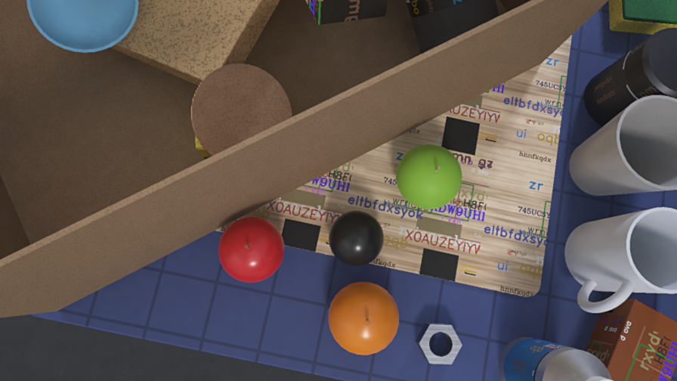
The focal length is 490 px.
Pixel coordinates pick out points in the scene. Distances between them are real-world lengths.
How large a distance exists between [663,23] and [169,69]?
562 mm

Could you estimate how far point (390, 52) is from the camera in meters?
0.57

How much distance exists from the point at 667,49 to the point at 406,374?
412 mm

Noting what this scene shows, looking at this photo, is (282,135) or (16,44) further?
(16,44)

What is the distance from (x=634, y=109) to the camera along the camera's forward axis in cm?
48.3

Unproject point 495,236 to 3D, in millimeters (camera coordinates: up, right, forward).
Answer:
(-50, 173, 539)

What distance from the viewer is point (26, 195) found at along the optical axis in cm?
51.5

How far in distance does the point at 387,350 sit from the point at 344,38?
35.1 cm

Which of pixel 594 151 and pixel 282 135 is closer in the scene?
pixel 282 135

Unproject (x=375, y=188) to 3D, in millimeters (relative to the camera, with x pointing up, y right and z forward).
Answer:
(2, 41, 541)

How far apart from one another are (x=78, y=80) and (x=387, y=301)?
0.41 metres

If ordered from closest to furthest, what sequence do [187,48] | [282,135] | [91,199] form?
[282,135]
[187,48]
[91,199]

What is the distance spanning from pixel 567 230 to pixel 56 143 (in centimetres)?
56.8

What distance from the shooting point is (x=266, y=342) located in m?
0.51

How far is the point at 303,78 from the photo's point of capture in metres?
0.56

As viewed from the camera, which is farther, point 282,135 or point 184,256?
point 184,256

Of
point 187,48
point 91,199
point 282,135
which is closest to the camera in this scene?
point 282,135

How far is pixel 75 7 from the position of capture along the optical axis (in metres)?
0.51

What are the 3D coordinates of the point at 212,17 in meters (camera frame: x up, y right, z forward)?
(0.172, -0.125, 0.486)

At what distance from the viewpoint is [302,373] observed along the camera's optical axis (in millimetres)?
1387

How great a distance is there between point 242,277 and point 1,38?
386 mm

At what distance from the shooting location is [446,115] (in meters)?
0.56

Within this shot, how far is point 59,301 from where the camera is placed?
0.46 meters
